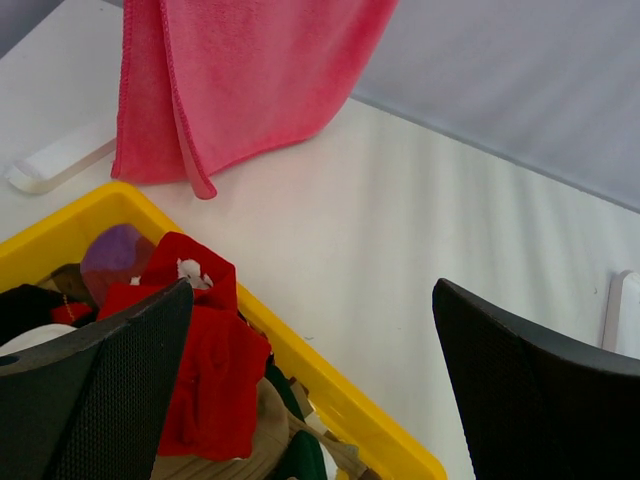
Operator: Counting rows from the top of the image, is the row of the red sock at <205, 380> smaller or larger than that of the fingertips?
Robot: Larger
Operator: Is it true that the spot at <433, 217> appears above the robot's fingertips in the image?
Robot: Yes
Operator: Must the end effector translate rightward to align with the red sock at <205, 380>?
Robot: No
